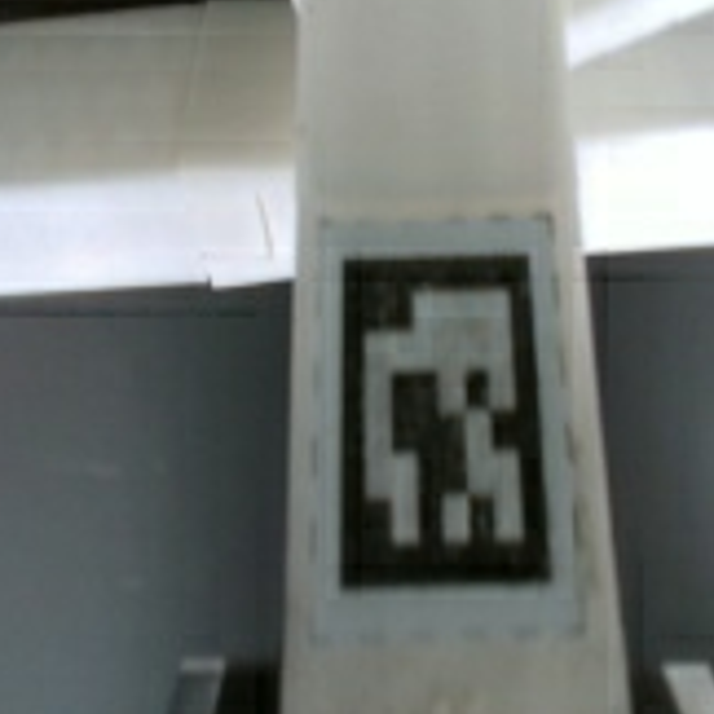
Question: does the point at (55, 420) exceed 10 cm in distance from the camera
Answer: Yes.

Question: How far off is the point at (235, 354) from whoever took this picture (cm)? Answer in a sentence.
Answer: The point at (235, 354) is at a depth of 22.6 cm.

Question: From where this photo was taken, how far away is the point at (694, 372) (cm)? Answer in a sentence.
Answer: From where the picture was taken, the point at (694, 372) is about 21.4 cm away.

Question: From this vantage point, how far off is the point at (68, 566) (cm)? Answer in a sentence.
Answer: The point at (68, 566) sits 30.5 cm from the camera.

